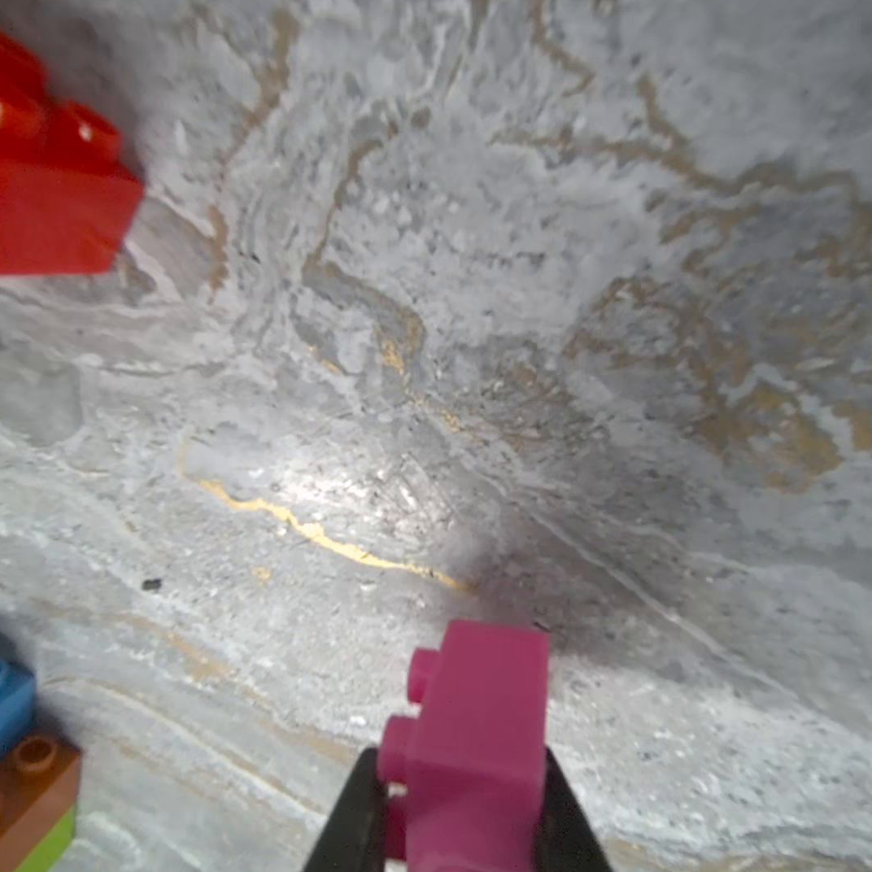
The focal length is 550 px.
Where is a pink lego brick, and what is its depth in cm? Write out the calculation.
Location: (465, 755)
Edges: (378, 766), (544, 783)
Span in the image = sqrt((544 - 378)^2 + (783 - 766)^2) = 167 px
Actual span ≈ 2.4 cm
Distance from the camera = focal length * actual span / span in the image = 550 * 2.4 / 167 = 7.9 cm
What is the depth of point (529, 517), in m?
0.109
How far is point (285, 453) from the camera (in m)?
0.114
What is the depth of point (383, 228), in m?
0.097
